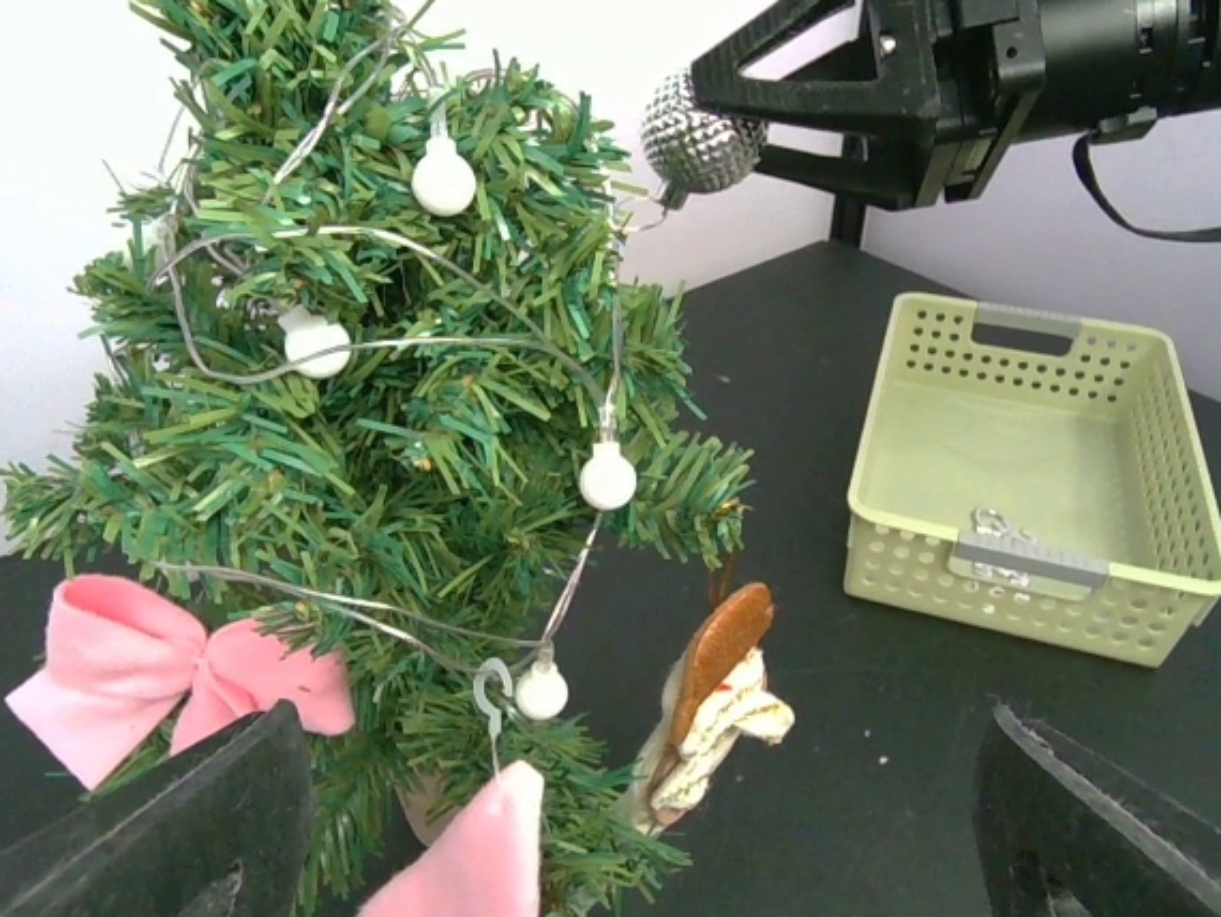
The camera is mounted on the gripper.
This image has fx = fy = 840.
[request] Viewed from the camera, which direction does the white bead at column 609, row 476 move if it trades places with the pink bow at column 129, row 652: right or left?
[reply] Left
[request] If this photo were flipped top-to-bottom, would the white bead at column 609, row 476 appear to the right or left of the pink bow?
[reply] Right
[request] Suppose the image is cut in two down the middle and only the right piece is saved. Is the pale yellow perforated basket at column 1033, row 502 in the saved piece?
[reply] Yes
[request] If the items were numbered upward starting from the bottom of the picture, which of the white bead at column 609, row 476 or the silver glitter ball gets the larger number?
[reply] The silver glitter ball
